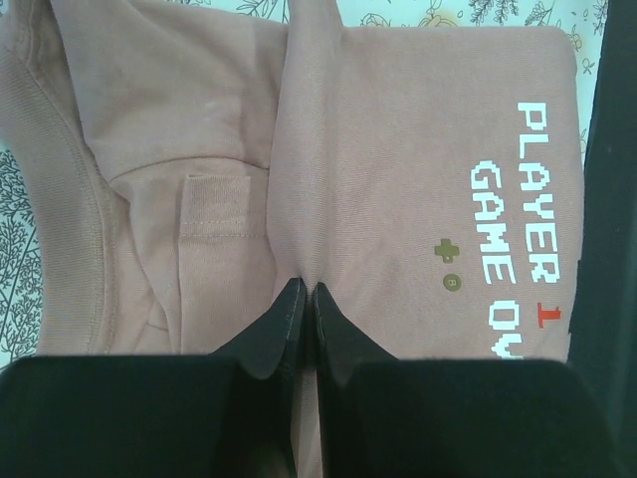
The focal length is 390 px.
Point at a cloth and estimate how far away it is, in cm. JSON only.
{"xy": [211, 163], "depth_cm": 16.5}
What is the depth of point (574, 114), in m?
0.175
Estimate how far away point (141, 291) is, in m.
0.174
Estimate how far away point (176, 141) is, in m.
0.160
